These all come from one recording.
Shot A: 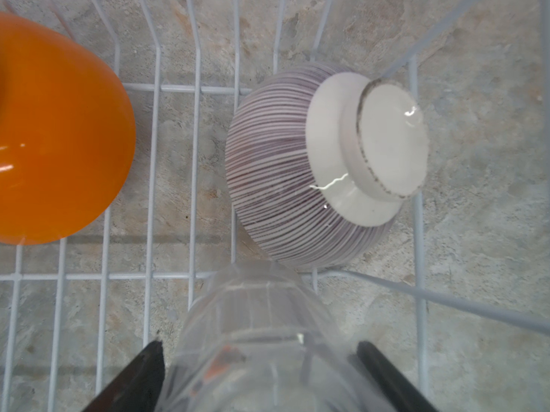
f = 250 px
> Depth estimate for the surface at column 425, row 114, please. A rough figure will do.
0.20 meters
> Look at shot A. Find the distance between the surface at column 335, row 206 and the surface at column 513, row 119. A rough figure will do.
0.20 meters
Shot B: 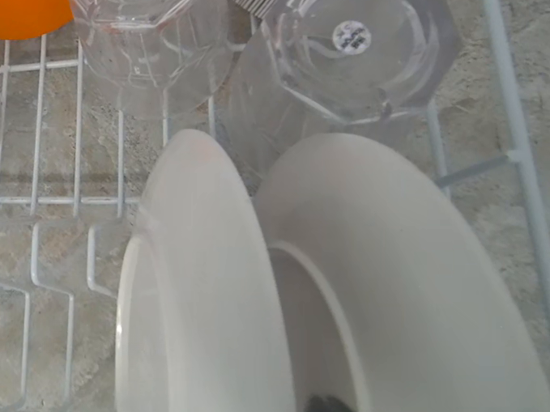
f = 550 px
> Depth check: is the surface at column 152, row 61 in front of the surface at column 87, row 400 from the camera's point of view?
yep
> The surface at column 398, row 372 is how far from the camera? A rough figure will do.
0.17 meters
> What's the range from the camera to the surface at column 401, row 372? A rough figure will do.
0.17 meters
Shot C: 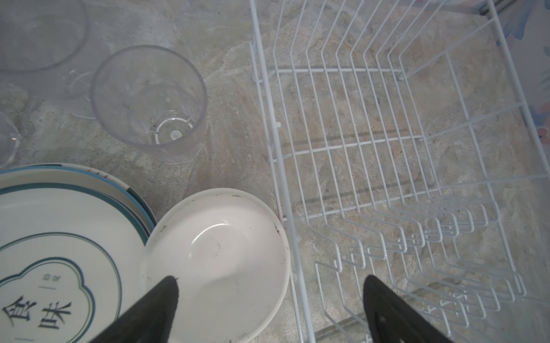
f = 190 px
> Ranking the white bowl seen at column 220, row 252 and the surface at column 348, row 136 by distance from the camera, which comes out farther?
the surface at column 348, row 136
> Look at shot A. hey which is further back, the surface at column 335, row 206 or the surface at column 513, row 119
the surface at column 513, row 119
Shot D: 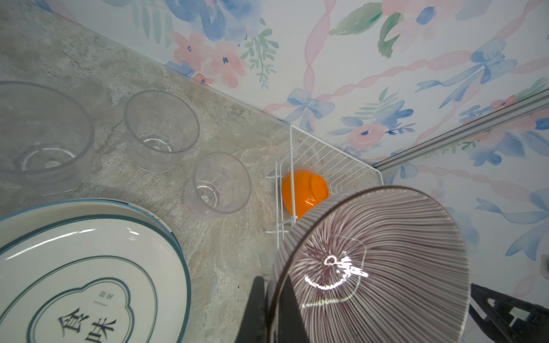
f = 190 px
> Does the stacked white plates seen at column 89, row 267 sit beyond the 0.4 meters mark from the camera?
nope
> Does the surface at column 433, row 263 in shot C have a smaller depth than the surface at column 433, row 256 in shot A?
nope
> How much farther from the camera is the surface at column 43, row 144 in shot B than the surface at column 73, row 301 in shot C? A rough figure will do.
0.16 meters
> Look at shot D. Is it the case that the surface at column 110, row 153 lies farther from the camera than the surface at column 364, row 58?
nope
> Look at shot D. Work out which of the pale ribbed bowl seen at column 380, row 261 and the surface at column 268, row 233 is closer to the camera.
the pale ribbed bowl seen at column 380, row 261
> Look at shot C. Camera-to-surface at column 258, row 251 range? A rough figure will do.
0.20 meters
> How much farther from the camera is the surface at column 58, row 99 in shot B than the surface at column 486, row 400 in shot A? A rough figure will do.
0.14 meters
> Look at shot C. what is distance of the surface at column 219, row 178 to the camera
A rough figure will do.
0.24 meters
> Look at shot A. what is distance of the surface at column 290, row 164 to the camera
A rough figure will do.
0.11 meters
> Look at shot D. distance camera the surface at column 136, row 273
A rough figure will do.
0.22 meters
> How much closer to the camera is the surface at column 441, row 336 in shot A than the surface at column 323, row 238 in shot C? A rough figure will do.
0.08 meters
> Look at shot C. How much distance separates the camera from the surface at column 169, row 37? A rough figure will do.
0.26 meters
